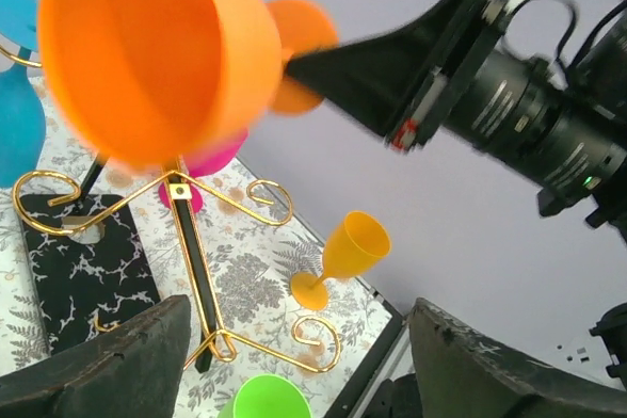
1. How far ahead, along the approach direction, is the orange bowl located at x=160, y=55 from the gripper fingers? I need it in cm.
~7.8 centimeters
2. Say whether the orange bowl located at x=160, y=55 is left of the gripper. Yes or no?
yes
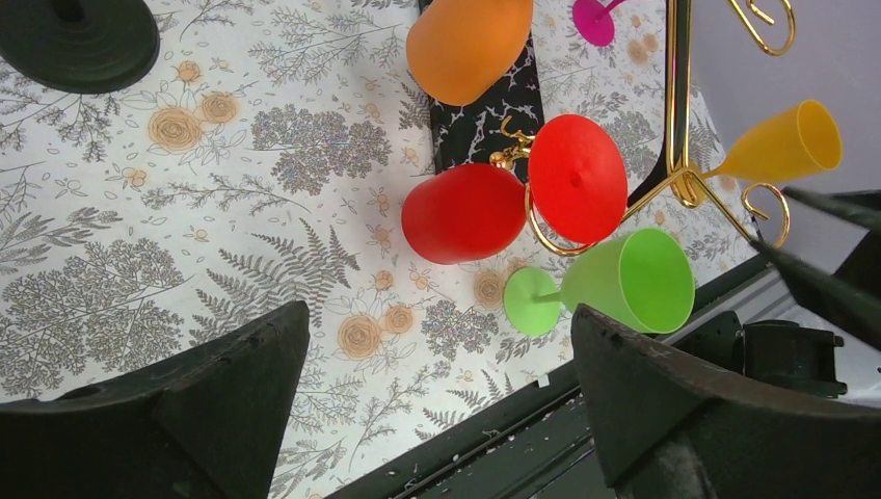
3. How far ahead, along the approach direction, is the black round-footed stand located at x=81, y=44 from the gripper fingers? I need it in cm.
~26.5 centimeters
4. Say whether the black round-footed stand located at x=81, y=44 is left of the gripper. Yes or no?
yes
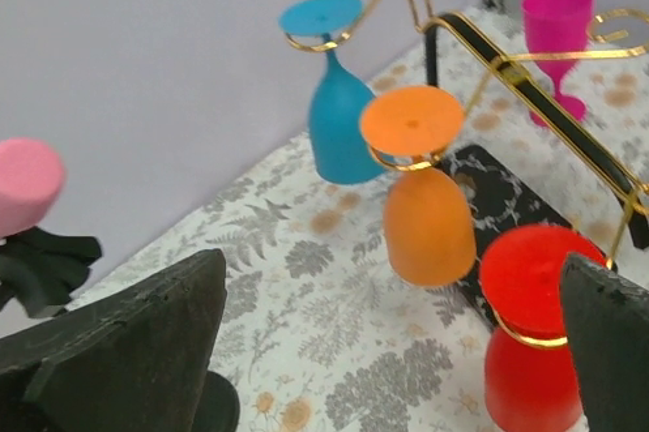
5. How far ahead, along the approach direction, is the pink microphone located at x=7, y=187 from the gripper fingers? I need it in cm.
~9.4 centimeters
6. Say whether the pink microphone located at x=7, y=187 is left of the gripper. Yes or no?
yes
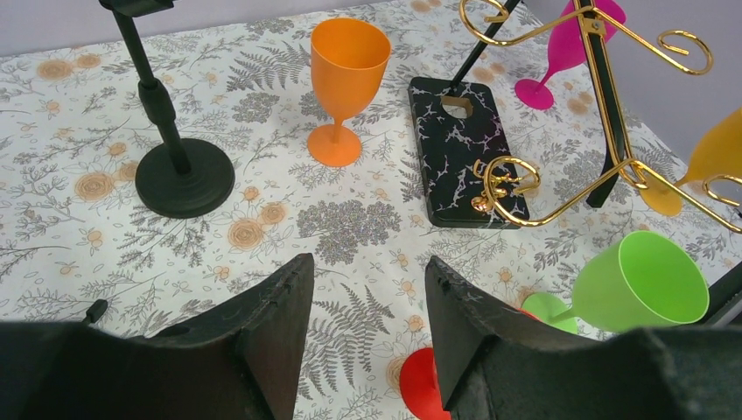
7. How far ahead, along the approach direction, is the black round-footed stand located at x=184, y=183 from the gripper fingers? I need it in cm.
~22.6 centimeters
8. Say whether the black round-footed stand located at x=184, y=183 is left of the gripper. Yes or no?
yes
